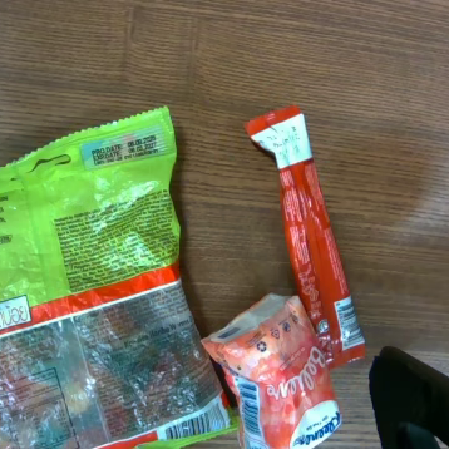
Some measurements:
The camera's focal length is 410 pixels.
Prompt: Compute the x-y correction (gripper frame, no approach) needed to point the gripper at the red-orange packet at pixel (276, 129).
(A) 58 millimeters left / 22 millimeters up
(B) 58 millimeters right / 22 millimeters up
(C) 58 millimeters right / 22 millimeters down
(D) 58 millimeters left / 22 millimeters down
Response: B

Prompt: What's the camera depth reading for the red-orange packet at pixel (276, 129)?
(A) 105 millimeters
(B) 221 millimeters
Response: B

